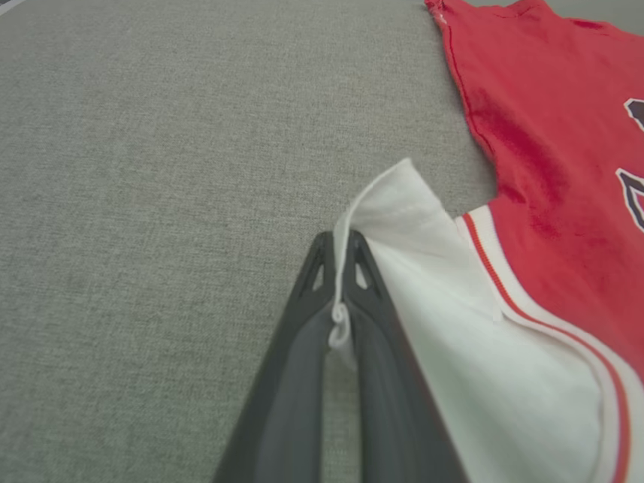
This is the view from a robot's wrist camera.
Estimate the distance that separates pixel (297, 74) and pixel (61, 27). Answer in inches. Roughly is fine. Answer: 7 in.
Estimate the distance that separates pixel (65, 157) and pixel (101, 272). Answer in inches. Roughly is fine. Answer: 3 in.
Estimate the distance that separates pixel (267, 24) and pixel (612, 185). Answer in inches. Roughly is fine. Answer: 10 in.
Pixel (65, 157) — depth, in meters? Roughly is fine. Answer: 0.18 m.
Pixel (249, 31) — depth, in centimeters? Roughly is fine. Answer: 26 cm.
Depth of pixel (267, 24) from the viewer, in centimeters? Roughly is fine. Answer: 27 cm.
